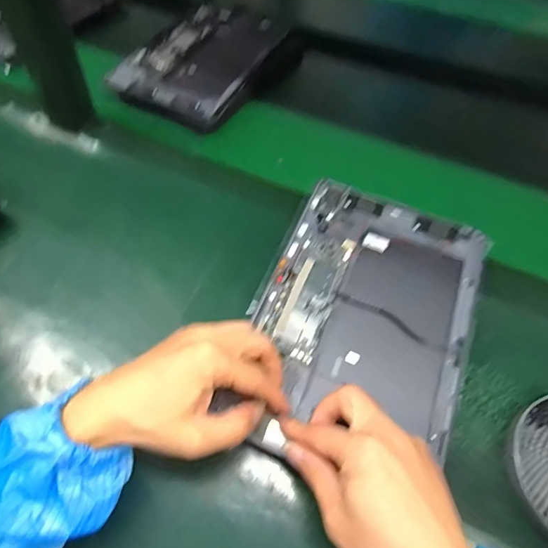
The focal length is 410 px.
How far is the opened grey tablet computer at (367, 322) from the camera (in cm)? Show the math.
Opposite edges: (372, 196), (303, 420)
Physical size ~ 19.9 cm
Size in pixels = sqrt((372 - 303)**2 + (420 - 196)**2) = 234 px
Depth = focal length * physical size / size in pixels = 410 * 19.9 / 234 = 34.9 cm
